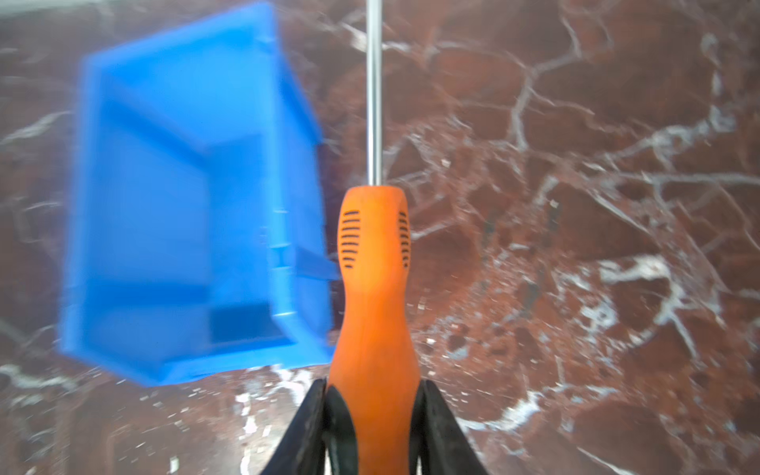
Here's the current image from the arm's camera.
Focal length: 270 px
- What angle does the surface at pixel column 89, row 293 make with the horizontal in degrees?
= 87
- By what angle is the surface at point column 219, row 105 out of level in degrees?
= 88
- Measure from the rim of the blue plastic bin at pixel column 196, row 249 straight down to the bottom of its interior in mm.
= 108
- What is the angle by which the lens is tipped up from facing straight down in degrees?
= 12
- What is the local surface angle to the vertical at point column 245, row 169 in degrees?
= 89
